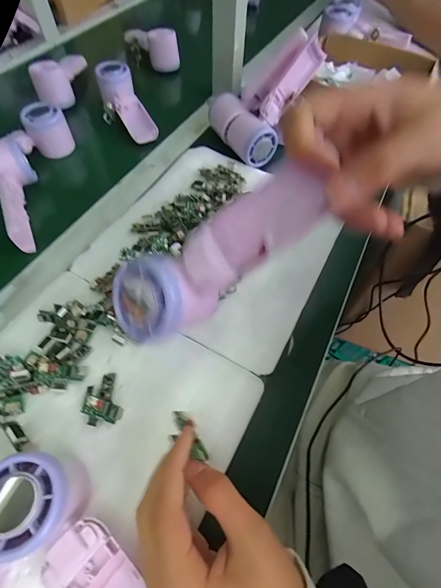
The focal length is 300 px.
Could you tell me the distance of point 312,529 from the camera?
0.328 m

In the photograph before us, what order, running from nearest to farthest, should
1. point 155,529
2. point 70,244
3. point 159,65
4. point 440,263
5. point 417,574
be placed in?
point 155,529 < point 417,574 < point 70,244 < point 440,263 < point 159,65

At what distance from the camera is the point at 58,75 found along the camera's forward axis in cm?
47.9

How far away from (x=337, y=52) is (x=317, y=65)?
0.243 m

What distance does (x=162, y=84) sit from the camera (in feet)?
1.970

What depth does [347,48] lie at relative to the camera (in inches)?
21.56

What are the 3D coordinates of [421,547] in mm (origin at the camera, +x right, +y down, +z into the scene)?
(158, 199, 234)

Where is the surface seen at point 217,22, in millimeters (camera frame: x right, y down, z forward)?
(-5, -407, 447)

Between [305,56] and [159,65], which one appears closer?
[305,56]

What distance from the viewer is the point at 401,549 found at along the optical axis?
0.810 ft

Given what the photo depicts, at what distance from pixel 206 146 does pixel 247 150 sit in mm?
66

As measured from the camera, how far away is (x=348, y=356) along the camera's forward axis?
2.644ft

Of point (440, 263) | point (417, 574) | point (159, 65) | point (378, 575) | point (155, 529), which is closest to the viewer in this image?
point (155, 529)

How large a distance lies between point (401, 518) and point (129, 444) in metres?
0.243

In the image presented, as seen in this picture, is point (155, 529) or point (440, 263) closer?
point (155, 529)

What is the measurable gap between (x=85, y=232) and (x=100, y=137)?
563 mm

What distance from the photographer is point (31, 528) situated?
17.6 cm

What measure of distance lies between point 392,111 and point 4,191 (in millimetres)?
402

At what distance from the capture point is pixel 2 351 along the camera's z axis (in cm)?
28.7

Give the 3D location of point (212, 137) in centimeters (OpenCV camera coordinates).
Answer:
(-1.3, -23.9, 45.6)

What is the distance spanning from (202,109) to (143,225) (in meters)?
0.295

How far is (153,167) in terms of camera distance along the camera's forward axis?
0.444 meters

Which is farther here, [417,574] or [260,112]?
[260,112]
